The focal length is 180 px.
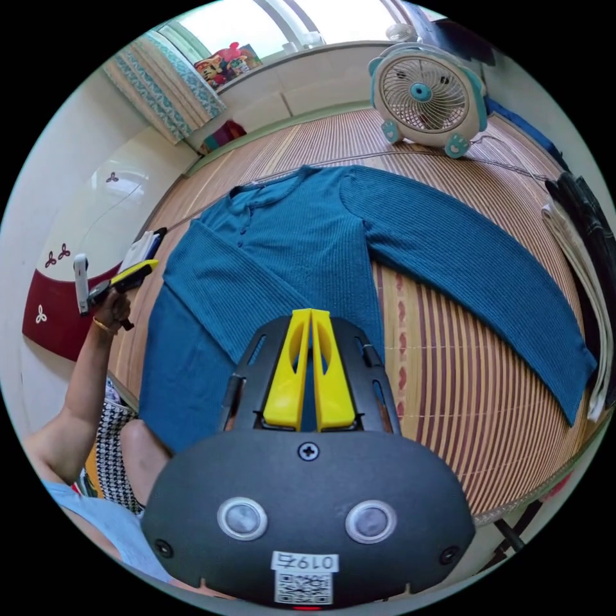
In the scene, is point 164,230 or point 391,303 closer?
point 391,303

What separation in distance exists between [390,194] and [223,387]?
0.466 metres

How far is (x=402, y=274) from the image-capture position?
0.232 meters

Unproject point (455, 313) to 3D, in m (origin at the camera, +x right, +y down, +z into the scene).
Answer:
(0.186, 0.002, 0.187)

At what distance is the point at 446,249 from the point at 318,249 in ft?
0.672

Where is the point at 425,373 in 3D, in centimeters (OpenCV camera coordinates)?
(13.7, 7.4, 18.2)

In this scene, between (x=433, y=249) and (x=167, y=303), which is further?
(x=167, y=303)

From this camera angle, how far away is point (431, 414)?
163 millimetres

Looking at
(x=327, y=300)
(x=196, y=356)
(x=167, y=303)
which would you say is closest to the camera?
(x=327, y=300)

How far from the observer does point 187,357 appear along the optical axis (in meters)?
0.334

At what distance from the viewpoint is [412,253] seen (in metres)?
0.227

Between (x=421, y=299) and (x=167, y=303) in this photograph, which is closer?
(x=421, y=299)

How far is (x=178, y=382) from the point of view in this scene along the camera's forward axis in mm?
324

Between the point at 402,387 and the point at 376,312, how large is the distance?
98 mm

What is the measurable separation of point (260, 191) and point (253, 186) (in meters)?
0.056

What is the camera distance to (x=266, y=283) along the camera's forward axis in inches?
12.01

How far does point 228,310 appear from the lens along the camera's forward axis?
322 millimetres

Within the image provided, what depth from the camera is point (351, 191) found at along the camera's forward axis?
31.5 cm

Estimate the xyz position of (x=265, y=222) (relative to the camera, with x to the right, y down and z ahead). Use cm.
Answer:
(-10.2, -20.4, 37.5)

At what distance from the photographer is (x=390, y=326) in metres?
0.218

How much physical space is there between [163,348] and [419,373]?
54.2 centimetres

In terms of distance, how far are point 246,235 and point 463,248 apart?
0.423 meters

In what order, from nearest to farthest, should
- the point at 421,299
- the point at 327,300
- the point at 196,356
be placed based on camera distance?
the point at 421,299 → the point at 327,300 → the point at 196,356
